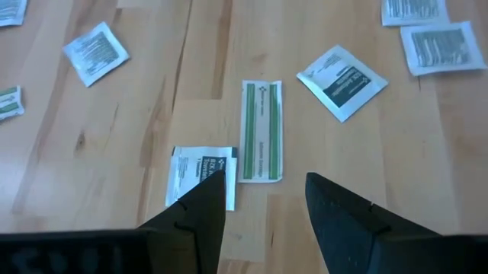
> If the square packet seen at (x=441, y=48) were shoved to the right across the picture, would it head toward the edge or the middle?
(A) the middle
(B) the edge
(B) the edge
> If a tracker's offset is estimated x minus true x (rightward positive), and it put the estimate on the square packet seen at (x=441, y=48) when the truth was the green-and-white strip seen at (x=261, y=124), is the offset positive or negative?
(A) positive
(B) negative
(A) positive
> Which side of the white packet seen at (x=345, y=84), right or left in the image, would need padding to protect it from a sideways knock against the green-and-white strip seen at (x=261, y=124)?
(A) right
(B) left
(B) left
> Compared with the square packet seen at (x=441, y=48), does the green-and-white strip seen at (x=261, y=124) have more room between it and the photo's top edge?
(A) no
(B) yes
(B) yes
